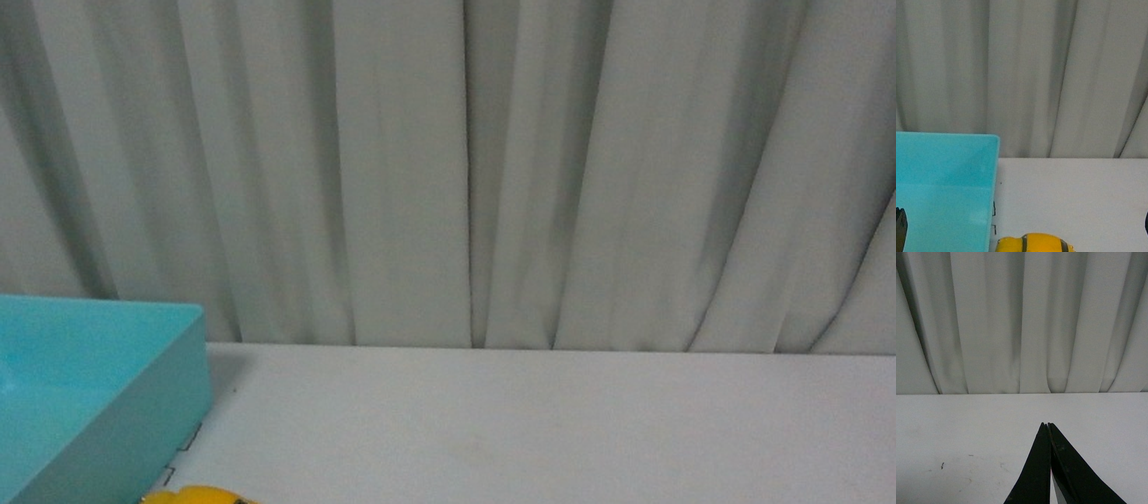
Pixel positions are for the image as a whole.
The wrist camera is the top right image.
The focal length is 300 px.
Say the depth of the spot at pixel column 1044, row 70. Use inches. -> I'd estimate 21 inches.
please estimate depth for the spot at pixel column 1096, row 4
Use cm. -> Its depth is about 46 centimeters.
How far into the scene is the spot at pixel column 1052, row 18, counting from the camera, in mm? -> The camera is 486 millimeters from the spot at pixel column 1052, row 18.
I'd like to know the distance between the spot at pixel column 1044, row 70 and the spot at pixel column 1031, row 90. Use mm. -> Looks like 41 millimeters.
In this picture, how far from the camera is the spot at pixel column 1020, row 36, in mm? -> About 486 millimeters.
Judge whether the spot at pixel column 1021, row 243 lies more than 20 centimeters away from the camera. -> yes
